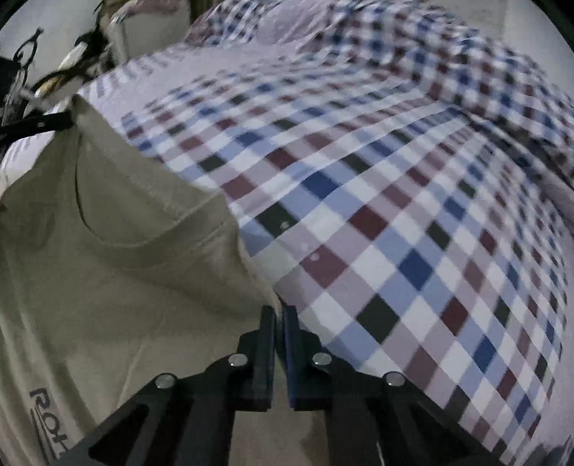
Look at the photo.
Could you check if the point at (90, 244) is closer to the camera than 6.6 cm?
No
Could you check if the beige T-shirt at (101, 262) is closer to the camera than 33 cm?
Yes
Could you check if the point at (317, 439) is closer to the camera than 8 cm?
No
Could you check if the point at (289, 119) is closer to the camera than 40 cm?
Yes
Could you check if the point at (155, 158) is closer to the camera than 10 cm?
No
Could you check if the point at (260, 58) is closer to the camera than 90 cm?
Yes
